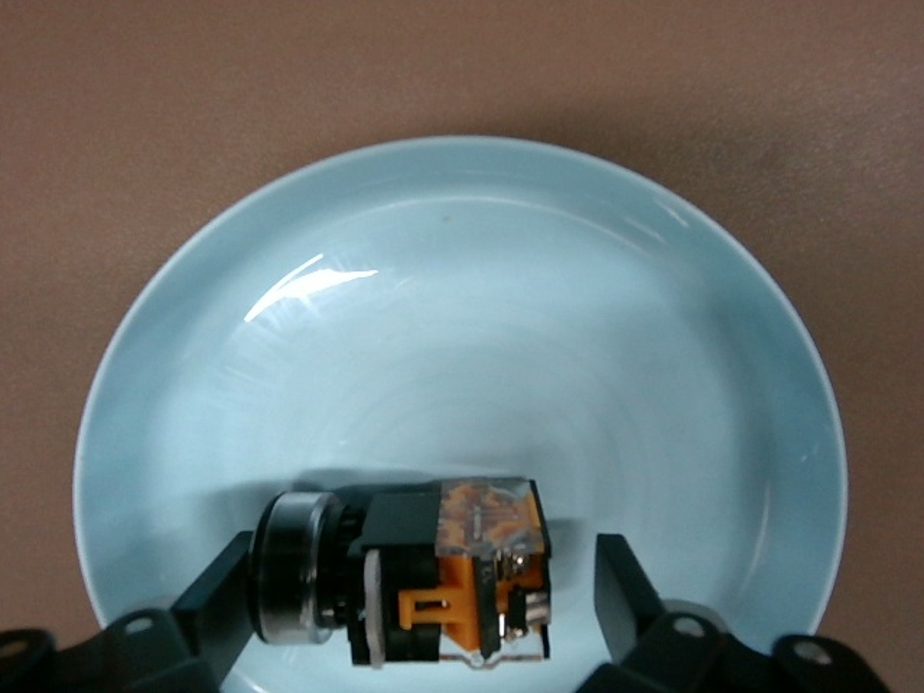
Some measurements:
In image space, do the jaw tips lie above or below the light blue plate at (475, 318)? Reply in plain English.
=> The jaw tips appear below the light blue plate at (475, 318) in the camera image.
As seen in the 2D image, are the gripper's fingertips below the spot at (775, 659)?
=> No.
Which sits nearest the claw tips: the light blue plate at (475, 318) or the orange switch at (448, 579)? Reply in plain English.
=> Pretty sure it's the orange switch.
